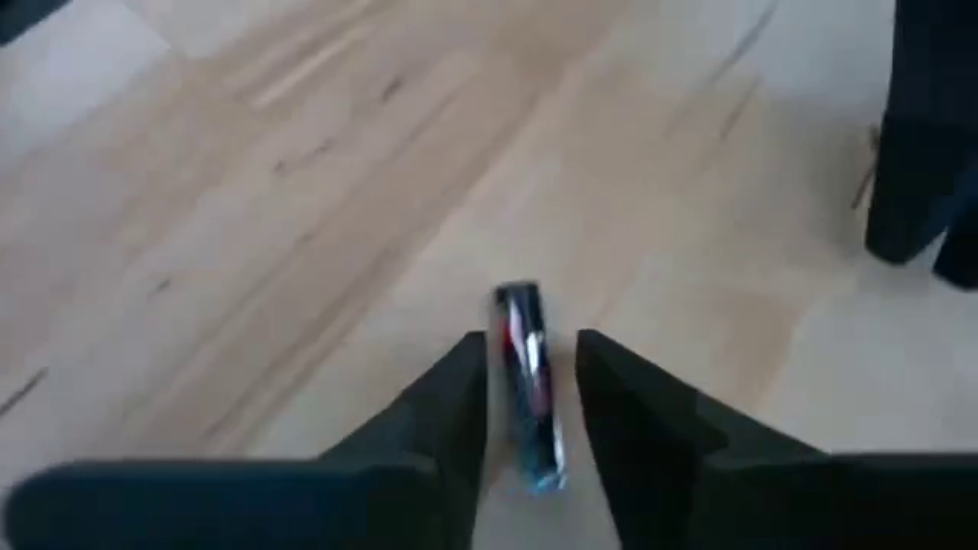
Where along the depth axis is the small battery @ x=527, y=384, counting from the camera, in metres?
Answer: ~0.096 m
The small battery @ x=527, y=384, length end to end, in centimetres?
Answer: ~4.0 cm
